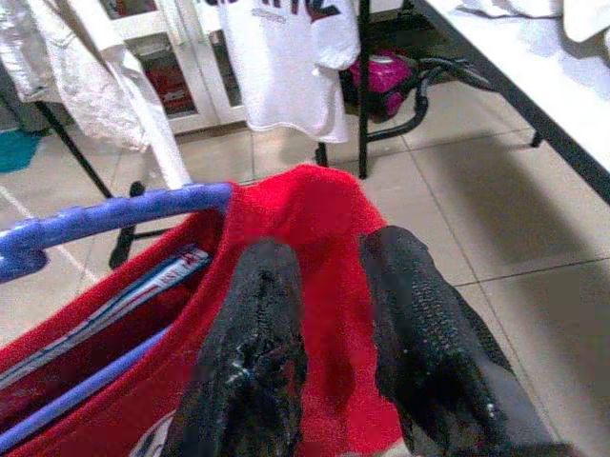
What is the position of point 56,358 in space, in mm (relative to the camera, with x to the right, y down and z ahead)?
(-100, 54, 152)

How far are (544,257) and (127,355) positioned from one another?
40.09 inches

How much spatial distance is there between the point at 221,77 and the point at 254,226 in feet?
4.17

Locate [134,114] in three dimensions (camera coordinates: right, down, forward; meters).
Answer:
(-0.362, -0.223, 0.797)

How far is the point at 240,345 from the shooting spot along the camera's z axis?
6.1 cm

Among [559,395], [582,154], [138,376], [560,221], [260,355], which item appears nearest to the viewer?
[260,355]

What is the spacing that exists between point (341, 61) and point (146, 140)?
0.45 m

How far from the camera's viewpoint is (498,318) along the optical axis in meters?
0.87

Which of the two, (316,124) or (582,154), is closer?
(582,154)

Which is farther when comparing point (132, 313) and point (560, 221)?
point (560, 221)

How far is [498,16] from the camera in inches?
13.54

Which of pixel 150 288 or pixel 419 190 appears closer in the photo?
pixel 150 288

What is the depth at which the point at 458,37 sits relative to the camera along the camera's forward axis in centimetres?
35.6

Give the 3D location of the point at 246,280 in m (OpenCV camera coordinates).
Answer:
(-0.012, 0.011, 0.072)

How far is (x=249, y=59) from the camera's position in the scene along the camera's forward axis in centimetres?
89.9

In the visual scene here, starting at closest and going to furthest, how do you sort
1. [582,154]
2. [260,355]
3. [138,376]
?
1. [260,355]
2. [138,376]
3. [582,154]

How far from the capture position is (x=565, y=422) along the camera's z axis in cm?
73.9

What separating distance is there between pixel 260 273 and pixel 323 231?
6.9 cm

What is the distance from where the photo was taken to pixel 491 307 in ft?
2.91

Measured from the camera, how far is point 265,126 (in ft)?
3.37

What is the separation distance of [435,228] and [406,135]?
40.7 centimetres

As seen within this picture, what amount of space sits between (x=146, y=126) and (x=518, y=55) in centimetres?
72.1

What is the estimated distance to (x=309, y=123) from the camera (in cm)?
92.2
